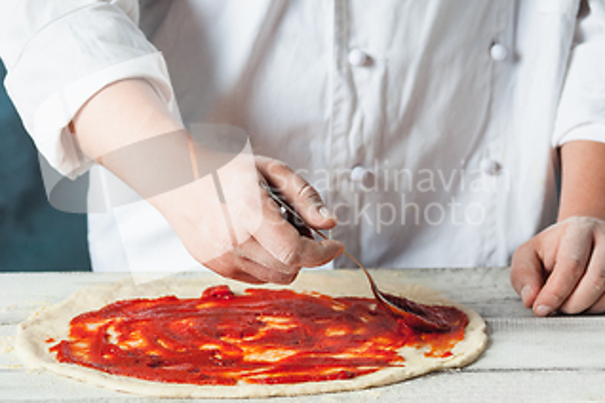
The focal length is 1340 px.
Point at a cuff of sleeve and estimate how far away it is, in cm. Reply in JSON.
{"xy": [77, 82], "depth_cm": 93.6}
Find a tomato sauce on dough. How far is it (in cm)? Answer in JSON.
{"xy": [250, 339], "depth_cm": 90.1}
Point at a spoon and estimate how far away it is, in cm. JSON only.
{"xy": [381, 297], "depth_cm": 93.7}
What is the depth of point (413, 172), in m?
1.116
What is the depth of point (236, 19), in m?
1.063
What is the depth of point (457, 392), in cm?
81.8
